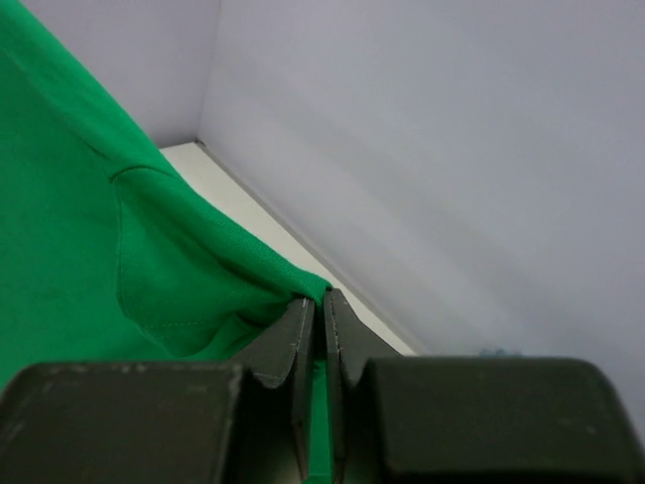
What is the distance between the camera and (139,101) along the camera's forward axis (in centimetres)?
91.9

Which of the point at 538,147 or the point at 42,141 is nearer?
the point at 42,141

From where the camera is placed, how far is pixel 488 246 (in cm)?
70.9

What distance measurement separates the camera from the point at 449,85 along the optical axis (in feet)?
2.162

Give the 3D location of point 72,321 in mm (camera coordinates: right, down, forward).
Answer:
(-120, 39, 192)

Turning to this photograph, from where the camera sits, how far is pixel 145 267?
13.9 centimetres

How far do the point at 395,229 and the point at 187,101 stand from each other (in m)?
0.637

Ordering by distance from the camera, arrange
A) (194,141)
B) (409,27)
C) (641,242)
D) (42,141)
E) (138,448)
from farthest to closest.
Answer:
(194,141) → (409,27) → (641,242) → (42,141) → (138,448)

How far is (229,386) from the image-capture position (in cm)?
3.9

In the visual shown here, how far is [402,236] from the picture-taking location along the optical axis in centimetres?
81.3

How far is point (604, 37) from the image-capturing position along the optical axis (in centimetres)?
52.3

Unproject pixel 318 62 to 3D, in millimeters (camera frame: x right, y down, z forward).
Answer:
(0, -360, 798)

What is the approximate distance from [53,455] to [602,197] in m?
0.707

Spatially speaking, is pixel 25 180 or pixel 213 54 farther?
pixel 213 54

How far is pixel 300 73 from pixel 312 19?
10.4 cm

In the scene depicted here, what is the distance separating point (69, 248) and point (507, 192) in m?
0.644

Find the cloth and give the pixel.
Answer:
[91, 232]

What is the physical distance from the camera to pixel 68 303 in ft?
0.627
